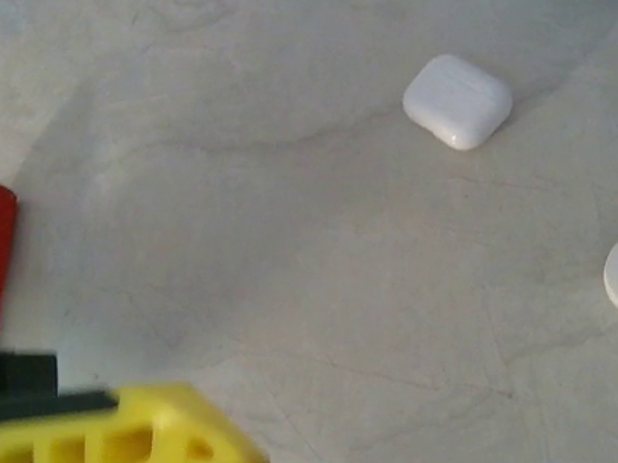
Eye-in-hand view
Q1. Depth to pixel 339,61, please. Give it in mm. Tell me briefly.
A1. It's about 415 mm away.

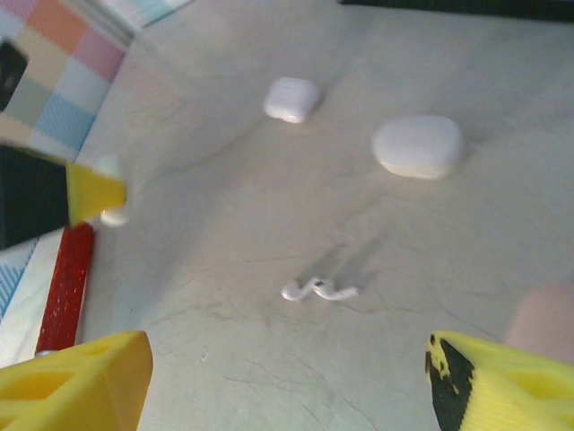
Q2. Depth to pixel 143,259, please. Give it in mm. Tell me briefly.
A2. It's about 425 mm away.

